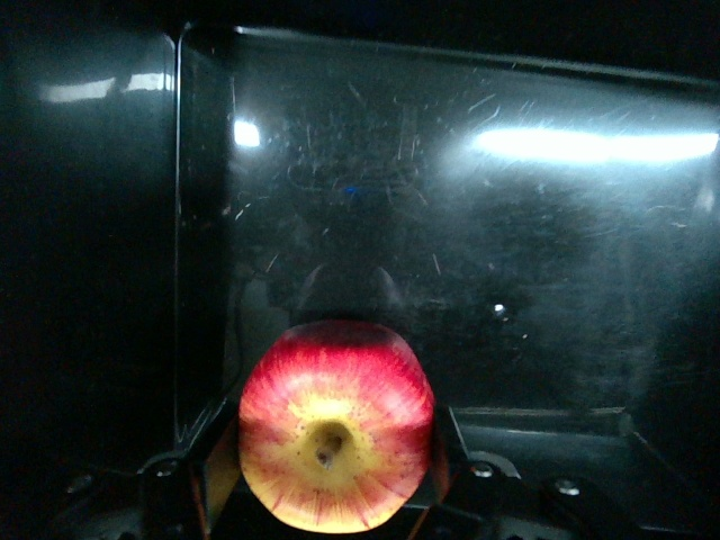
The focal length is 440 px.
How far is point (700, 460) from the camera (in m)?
0.22
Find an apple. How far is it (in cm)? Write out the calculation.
Location: (339, 399)
Edge pixels: (240, 426), (431, 426)
Apparent size = 431 - 240 = 191 px
True size ~ 6.1 cm
Depth = focal length * true size / apparent size = 440 * 6.1 / 191 = 14.1 cm
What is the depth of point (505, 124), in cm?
18.3
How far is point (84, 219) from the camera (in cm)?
13.2
